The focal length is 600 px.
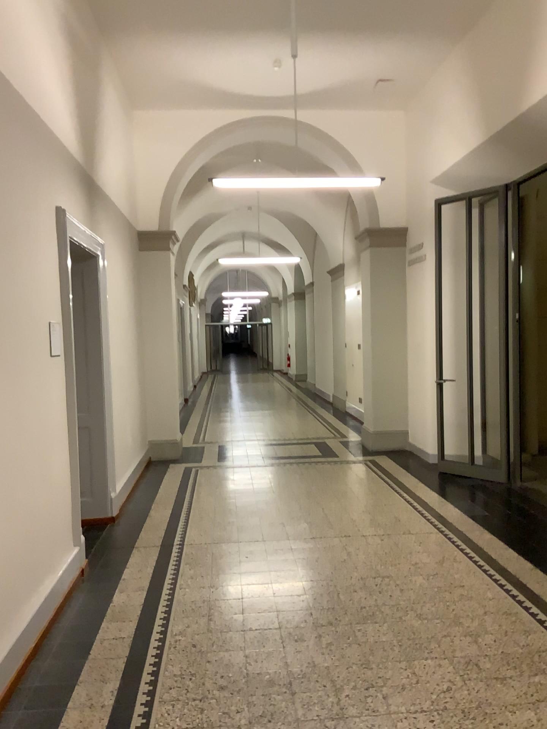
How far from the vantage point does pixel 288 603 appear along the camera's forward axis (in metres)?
3.57

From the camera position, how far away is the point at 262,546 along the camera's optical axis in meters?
4.50

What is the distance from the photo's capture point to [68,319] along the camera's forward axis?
3902 mm

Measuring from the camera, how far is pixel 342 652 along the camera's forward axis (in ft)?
9.98

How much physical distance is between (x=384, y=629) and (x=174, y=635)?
1.14 meters

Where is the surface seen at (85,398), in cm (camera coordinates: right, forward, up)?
(-144, 466, -33)

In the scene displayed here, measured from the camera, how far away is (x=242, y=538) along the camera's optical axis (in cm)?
469

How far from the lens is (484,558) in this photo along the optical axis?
418 centimetres

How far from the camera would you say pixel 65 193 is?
13.5 ft

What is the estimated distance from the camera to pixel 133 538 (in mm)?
4766

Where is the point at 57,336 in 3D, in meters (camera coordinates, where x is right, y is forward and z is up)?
(-1.29, 3.62, 0.12)

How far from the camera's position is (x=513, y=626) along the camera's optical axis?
10.7 ft

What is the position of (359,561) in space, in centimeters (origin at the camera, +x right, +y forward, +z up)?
(60, 419, -142)

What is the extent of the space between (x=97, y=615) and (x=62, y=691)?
72 centimetres

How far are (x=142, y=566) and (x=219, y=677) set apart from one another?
1483 mm

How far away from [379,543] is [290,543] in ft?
2.16
